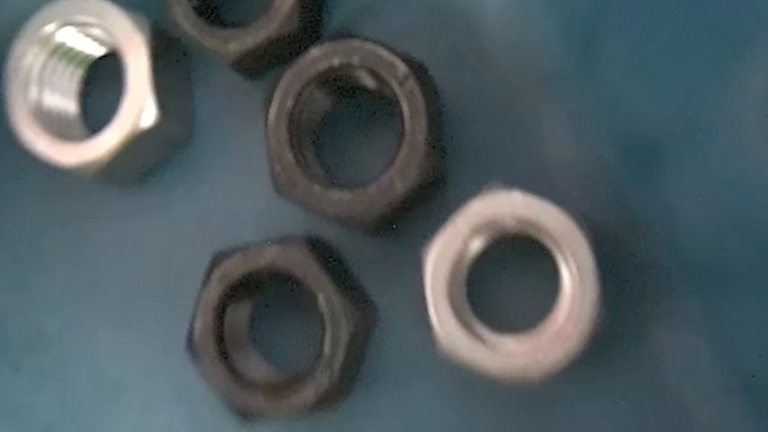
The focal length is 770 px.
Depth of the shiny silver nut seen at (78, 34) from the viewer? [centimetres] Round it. 12 cm
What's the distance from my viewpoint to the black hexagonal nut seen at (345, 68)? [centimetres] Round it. 11 cm
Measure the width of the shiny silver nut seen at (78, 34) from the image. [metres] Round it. 0.03 m
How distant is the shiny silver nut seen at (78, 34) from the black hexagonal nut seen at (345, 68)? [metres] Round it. 0.04 m
